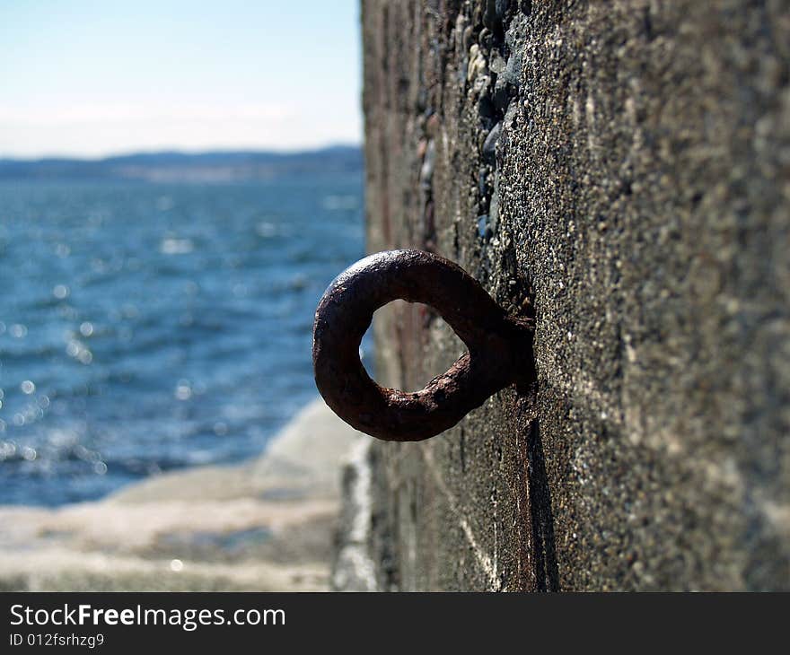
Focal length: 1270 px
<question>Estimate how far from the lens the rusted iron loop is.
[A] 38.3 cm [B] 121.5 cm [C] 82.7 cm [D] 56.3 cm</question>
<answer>[D] 56.3 cm</answer>
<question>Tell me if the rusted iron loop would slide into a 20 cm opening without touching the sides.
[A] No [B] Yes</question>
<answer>[B] Yes</answer>
